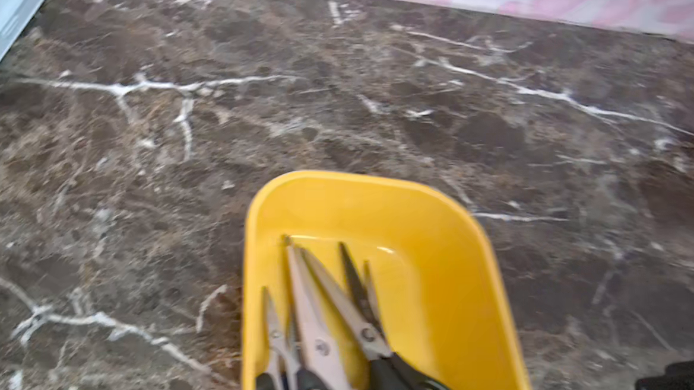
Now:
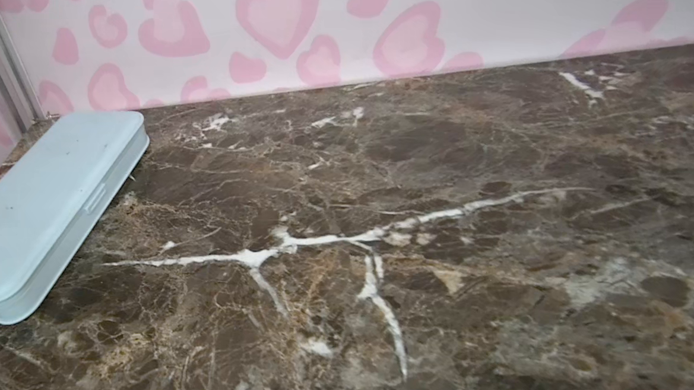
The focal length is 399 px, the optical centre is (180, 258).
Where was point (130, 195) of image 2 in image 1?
[36, 30]
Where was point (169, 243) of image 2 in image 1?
[65, 72]
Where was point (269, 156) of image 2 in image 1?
[142, 19]
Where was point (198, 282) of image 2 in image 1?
[84, 100]
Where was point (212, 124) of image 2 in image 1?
out of view
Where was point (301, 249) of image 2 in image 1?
[150, 89]
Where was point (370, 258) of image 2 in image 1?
[187, 100]
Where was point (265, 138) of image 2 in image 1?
[142, 4]
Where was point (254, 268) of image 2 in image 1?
[120, 97]
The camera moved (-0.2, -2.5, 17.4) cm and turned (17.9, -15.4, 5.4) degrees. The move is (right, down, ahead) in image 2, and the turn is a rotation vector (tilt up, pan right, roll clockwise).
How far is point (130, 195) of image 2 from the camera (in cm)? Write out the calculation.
Same point in image 1: (36, 30)
Lens distortion: small, but non-square pixels can throw off triangulation
Depth ≈ 31.7 cm
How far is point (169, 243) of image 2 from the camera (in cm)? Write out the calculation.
Same point in image 1: (65, 72)
Lens distortion: small, but non-square pixels can throw off triangulation
Depth ≈ 27.2 cm
